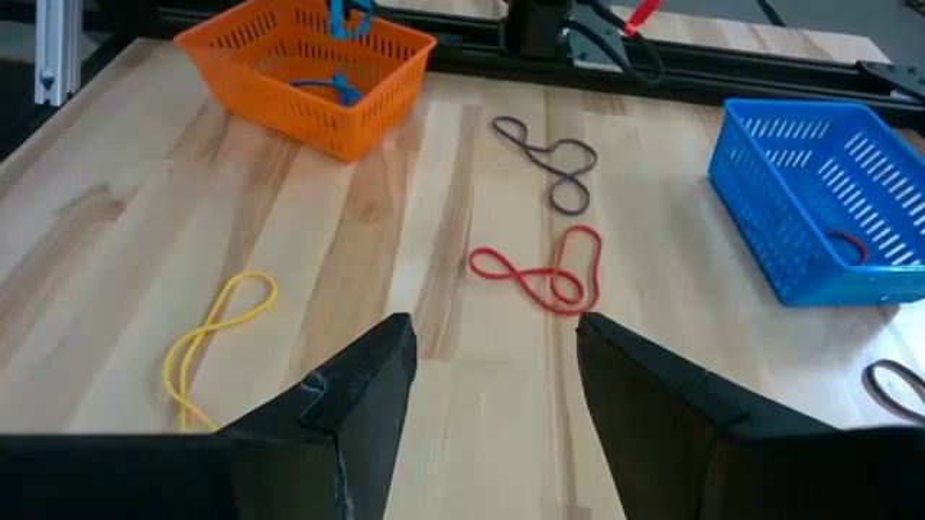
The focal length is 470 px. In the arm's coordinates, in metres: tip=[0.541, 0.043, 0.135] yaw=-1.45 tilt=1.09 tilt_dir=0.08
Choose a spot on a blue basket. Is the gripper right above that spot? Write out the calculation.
Blue basket: at (817, 175)
Spot straight below the gripper: (462, 499)
Offset right in the image ≈ 0.278 m
Offset up in the image ≈ 0.232 m
Image right, in the arm's axes = (cos(yaw), sin(yaw)) = (cos(-1.45), sin(-1.45)) = (0.121, -0.993)
Image up, in the arm's axes = (-sin(yaw), cos(yaw)) = (0.993, 0.121)
Move = offset right * image right + offset up * image up = 0.278 * (0.121, -0.993) + 0.232 * (0.993, 0.121) = (0.264, -0.248) m
Goal = tip + move = (0.541, 0.043) + (0.264, -0.248) = (0.805, -0.205) m
Distance to move = sqrt(0.264^2 + (-0.248)^2) = 0.362 m
Lined up (within 0.02 m)? 0.362 >= 0.02, so no
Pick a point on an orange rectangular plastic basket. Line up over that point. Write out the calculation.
Orange rectangular plastic basket: at (262, 48)
Spot straight below the gripper: (462, 499)
Offset right in the image ≈ -0.167 m
Offset up in the image ≈ 0.324 m
Image right, in the arm's axes = (cos(yaw), sin(yaw)) = (cos(-1.45), sin(-1.45)) = (0.121, -0.993)
Image up, in the arm's axes = (-sin(yaw), cos(yaw)) = (0.993, 0.121)
Move = offset right * image right + offset up * image up = -0.167 * (0.121, -0.993) + 0.324 * (0.993, 0.121) = (0.302, 0.205) m
Goal = tip + move = (0.541, 0.043) + (0.302, 0.205) = (0.843, 0.248) m
Distance to move = sqrt(0.302^2 + 0.205^2) = 0.365 m
Lined up to begin with (within 0.02 m)? 0.365 >= 0.02, so no
